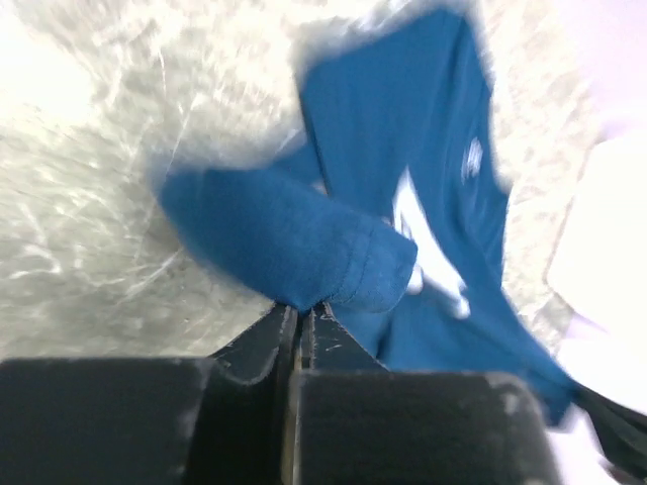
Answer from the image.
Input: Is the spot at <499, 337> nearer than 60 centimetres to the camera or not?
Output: Yes
